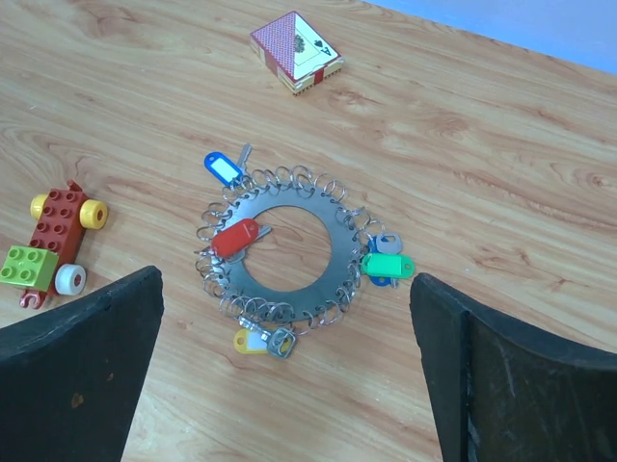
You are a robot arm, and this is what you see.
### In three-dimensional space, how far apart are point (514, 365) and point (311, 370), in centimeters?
Approx. 30 cm

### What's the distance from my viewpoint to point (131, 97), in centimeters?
Approx. 46 cm

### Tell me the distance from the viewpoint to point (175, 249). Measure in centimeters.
Approx. 39 cm

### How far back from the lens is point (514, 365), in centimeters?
Approx. 7 cm

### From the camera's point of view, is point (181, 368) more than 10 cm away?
Yes

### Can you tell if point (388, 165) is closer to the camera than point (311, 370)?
No

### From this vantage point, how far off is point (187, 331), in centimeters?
Approx. 36 cm

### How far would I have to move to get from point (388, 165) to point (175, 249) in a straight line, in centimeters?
Approx. 23 cm

